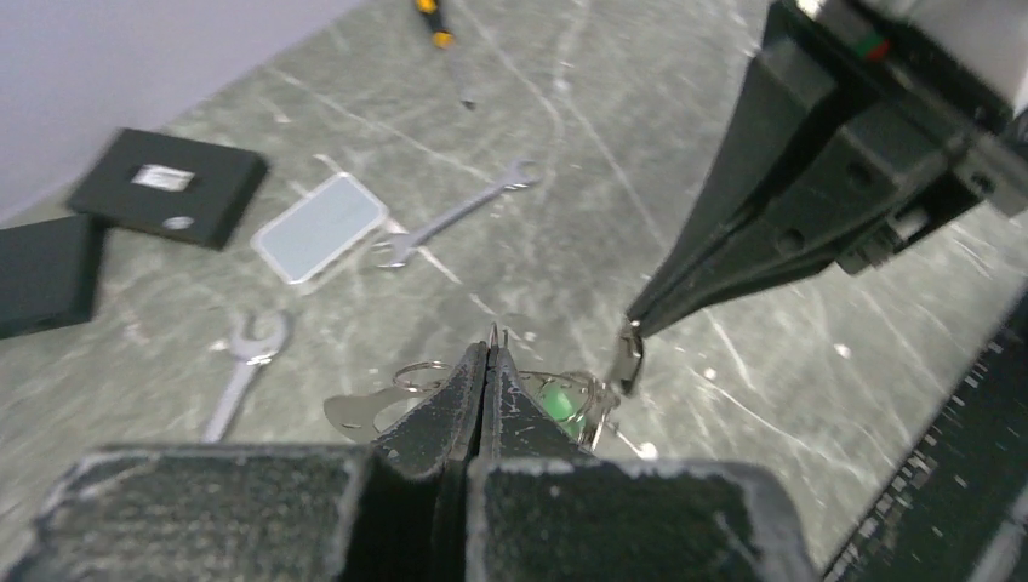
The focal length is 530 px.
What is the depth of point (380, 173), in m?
0.506
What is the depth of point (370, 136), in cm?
52.9
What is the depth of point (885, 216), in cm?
15.2
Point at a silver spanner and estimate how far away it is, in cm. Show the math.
Pixel: (401, 241)
Endpoints: (391, 252), (524, 170)
Span in pixels = sqrt((524 - 391)**2 + (252 - 170)**2) = 156 px
Physical span ~ 14.6 cm
Depth = focal length * physical span / span in pixels = 530 * 14.6 / 156 = 49.6 cm
